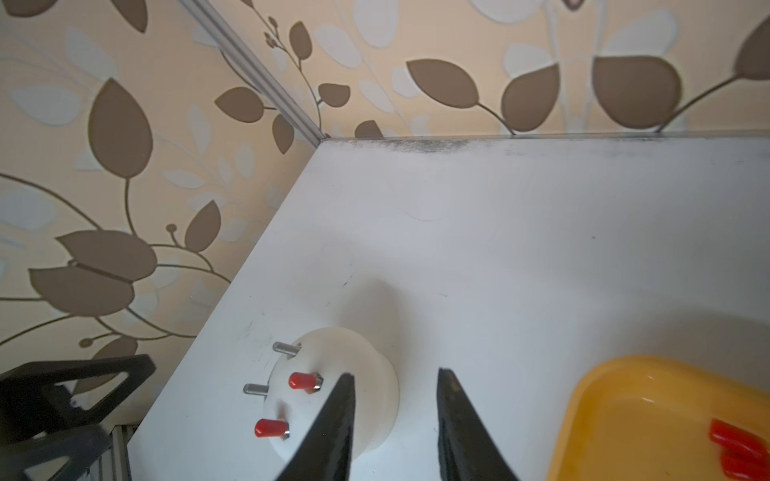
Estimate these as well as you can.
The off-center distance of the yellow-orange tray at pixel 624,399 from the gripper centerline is 18 cm right.
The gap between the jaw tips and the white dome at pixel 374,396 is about 18 cm.
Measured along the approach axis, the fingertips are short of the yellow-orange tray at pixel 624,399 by 7 cm.
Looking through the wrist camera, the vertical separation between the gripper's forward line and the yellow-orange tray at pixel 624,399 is 11 cm down.
